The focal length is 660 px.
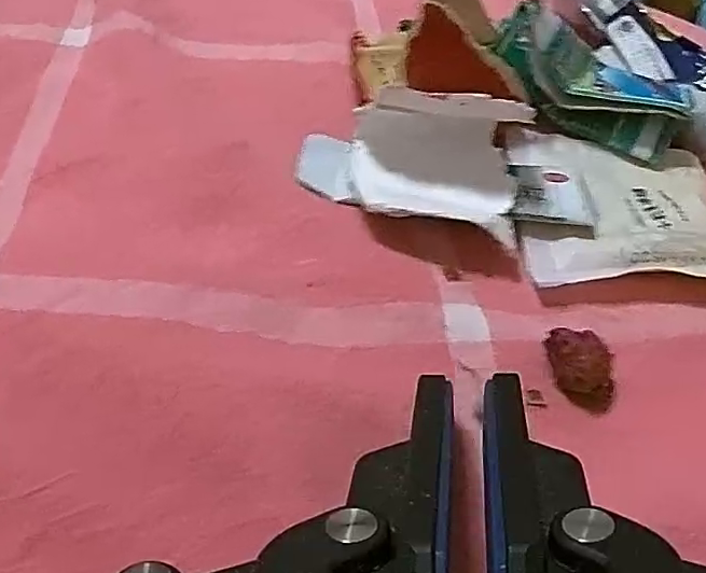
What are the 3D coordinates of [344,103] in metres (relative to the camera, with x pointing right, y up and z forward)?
(-0.003, 0.053, 0.189)

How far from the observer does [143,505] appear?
0.110m

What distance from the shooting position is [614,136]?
0.625ft

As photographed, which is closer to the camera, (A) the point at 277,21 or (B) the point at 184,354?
(B) the point at 184,354

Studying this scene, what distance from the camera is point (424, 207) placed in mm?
155

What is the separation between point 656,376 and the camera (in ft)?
0.475

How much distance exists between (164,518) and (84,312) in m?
0.044

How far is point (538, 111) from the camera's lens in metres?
0.199

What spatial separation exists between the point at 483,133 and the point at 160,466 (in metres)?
0.114

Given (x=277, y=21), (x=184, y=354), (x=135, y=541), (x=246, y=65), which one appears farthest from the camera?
(x=277, y=21)

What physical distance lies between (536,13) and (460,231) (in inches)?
2.85

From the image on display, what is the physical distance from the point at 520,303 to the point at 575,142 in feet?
0.231

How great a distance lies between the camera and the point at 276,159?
0.167 metres

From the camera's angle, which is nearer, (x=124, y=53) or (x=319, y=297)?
(x=319, y=297)

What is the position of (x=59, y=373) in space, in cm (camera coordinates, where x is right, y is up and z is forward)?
(-5.7, -1.7, 11.9)

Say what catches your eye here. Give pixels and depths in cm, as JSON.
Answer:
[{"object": "small dried rosebud", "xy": [579, 366], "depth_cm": 13.9}]

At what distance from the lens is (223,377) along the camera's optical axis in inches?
4.98

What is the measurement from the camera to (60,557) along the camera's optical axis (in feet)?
0.335
